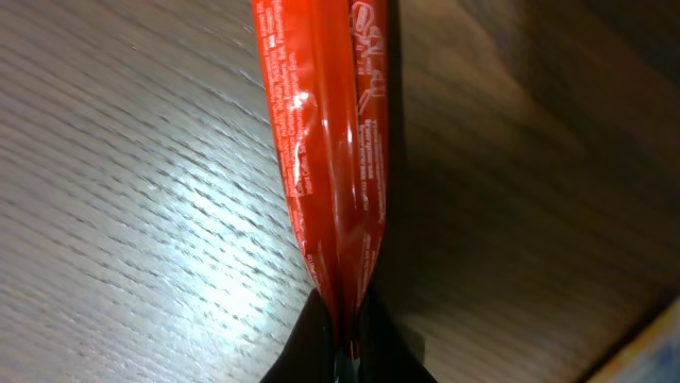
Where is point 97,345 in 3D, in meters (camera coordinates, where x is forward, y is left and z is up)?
(0.108, 0.076, -0.049)

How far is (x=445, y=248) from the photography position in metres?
0.091

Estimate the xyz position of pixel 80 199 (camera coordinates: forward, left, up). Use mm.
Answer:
(95, 71, -3)

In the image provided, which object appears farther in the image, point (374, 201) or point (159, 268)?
point (159, 268)

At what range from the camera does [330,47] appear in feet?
0.235

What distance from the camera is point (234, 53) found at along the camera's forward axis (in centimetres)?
8.2

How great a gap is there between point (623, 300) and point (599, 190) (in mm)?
33

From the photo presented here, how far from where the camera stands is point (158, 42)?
3.22 inches

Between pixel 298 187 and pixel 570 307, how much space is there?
3.19 inches

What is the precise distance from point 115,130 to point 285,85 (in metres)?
0.049

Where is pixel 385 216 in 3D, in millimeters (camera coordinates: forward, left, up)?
(83, -12, -6)

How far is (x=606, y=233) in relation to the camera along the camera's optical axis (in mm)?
87

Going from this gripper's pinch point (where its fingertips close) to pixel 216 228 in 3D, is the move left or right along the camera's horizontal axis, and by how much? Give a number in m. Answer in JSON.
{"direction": "left", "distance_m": 0.033}

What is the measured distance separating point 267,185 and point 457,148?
4.9cm

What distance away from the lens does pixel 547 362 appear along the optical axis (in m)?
0.098

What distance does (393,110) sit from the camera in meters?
0.083

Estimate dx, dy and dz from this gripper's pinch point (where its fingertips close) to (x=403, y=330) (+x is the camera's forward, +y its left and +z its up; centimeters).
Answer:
(0.4, -1.9, -0.6)

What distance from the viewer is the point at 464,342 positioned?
3.88 inches

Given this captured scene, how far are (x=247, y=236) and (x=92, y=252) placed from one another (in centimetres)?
4.7

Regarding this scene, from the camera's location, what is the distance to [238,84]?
83 millimetres

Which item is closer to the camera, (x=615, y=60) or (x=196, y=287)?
(x=615, y=60)

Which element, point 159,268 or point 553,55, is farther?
point 159,268

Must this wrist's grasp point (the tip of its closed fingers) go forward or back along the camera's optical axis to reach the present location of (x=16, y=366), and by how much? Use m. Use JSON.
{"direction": "forward", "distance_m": 0.018}

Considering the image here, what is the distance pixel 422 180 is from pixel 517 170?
2.3cm

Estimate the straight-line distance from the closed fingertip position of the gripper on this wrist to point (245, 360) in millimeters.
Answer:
35
